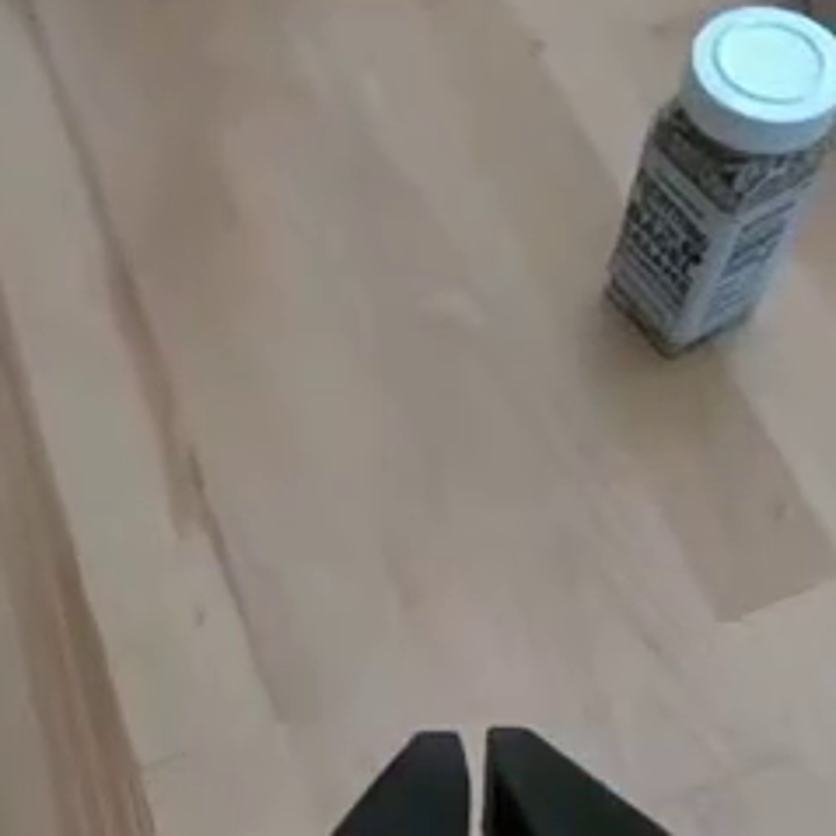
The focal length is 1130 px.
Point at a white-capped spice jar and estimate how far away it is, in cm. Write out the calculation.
Pixel: (739, 134)
Edge pixels: (665, 352), (783, 11)
Size in pixels = sqrt((783 - 665)**2 + (352 - 11)**2) = 361 px
Physical size ~ 11.0 cm
Distance = focal length * physical size / size in pixels = 1130 * 11.0 / 361 = 34.4 cm
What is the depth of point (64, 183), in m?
0.440
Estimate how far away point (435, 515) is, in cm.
37.7
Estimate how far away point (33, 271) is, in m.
0.423
